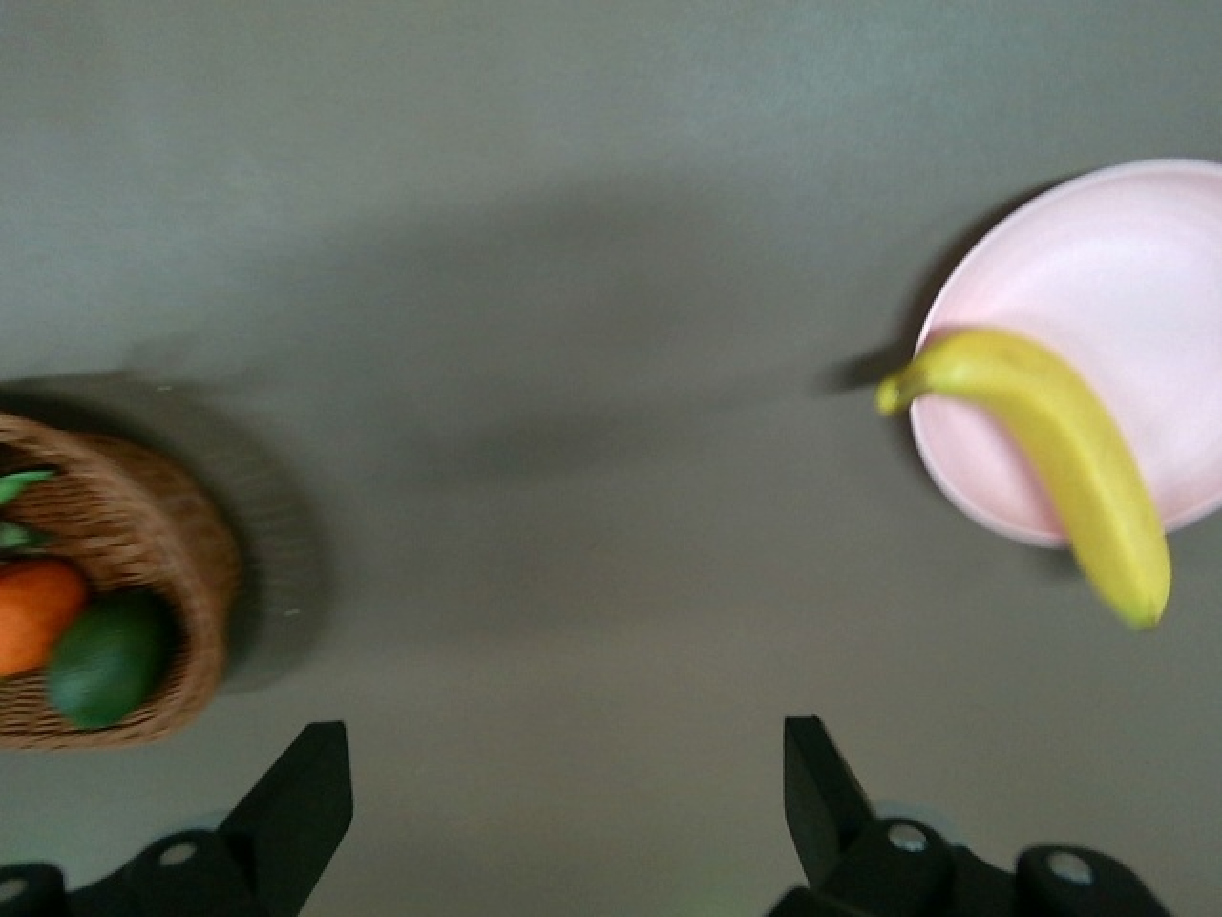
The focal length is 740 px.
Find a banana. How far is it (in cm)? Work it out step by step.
Pixel: (1060, 461)
Edges: (926, 347), (1170, 555)
Apparent size = sqrt((1170 - 926)^2 + (555 - 347)^2) = 321 px
Real size: about 17.2 cm
Distance = focal length * real size / apparent size = 740 * 17.2 / 321 = 39.7 cm
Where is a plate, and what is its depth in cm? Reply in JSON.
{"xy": [1127, 308], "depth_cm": 38.1}
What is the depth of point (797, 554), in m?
0.46
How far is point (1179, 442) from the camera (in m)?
0.41
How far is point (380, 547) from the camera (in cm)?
49.0
